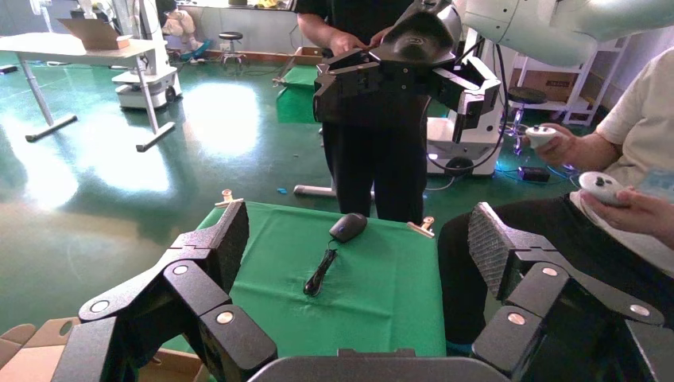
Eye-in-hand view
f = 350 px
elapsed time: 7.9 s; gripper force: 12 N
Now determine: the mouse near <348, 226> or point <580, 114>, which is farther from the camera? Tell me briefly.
Point <580, 114>, it's more distant.
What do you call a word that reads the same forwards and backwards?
A palindrome
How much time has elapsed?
The elapsed time is 7.9 s.
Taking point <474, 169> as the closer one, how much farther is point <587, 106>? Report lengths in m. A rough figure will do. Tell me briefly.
About 0.9 m.
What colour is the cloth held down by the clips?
Green
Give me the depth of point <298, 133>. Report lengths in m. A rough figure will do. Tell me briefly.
Its depth is about 3.2 m.
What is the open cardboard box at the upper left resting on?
A white table
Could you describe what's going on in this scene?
A dark robot gripper is open above a cloth-covered surface holding a computer mouse with a bundled cable. One person in dark clothes stands behind it near a second robot arm, while another sits at the right holding white handheld devices. The room around them has a shiny floor, a white table and stools.
